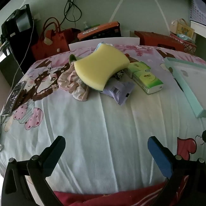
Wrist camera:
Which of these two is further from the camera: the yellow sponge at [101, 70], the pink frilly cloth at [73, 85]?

pink frilly cloth

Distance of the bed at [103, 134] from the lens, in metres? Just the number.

0.151

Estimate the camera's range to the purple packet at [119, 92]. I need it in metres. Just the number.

0.173

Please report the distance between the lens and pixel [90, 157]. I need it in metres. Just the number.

0.129

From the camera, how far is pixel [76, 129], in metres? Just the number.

0.163

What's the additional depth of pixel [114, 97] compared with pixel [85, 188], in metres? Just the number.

0.075

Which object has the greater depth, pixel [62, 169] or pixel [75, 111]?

pixel [75, 111]

